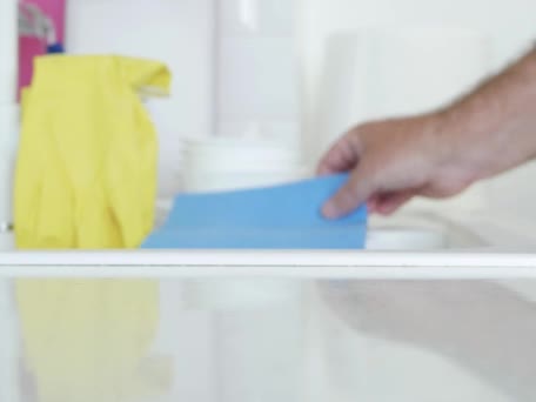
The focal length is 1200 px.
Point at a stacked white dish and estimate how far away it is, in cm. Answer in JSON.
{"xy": [238, 163], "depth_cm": 123.9}
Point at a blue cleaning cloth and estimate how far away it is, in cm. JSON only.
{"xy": [262, 220], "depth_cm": 110.2}
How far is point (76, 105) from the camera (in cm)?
116.5
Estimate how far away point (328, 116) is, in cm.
164.1
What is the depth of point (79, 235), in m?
1.15
